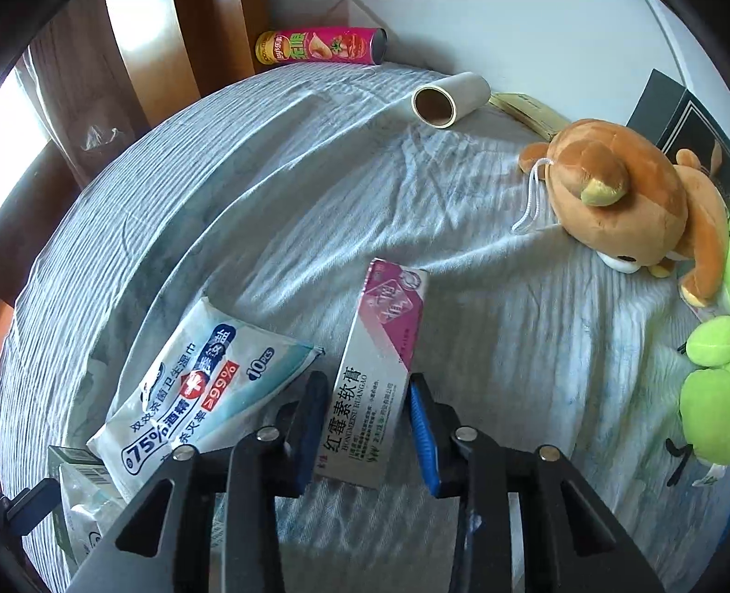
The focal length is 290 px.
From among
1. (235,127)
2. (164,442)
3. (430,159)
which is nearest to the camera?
(164,442)

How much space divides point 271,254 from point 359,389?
0.10 meters

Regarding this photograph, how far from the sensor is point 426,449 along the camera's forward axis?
0.08 metres

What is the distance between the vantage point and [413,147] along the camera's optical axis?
0.680 ft

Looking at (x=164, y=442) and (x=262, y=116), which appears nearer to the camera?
(x=164, y=442)

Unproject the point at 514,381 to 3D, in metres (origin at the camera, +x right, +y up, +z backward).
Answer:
(0.075, -0.042, -0.125)

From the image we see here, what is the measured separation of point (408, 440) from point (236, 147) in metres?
0.24

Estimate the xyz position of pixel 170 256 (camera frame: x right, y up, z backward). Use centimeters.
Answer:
(-12.7, 2.8, -15.5)

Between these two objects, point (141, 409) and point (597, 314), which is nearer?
point (141, 409)

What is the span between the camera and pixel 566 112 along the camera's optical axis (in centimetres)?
27.7

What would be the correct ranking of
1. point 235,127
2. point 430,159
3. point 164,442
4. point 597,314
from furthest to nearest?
point 235,127 → point 430,159 → point 597,314 → point 164,442

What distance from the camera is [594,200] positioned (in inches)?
3.89

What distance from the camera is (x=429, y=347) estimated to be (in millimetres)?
133

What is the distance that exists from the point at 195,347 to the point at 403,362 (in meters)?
0.09

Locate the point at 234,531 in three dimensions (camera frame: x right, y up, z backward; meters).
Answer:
(-0.027, -0.047, -0.038)

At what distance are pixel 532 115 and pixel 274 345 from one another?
1.206 feet

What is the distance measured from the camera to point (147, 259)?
146 mm

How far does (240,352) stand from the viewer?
10.7 cm

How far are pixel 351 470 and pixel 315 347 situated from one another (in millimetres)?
56

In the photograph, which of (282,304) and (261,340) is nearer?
(261,340)

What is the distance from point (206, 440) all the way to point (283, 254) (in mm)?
109

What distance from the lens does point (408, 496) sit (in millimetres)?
101

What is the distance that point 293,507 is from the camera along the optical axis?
9.8cm
